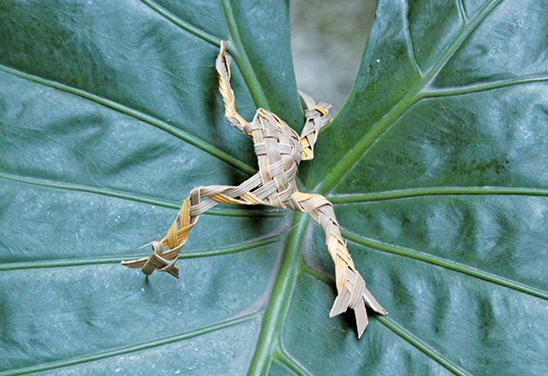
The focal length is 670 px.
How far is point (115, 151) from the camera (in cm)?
37.7
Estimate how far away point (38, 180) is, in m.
0.373
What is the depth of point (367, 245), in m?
0.383
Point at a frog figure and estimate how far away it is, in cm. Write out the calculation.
Pixel: (268, 193)
Endpoints: (217, 59), (366, 324)
Span in pixels = √((366 - 217)² + (324 - 59)²) = 304 px
Actual span ≈ 15.5 cm
Depth = focal length · actual span / span in pixels = 670 · 15.5 / 304 = 34.2 cm
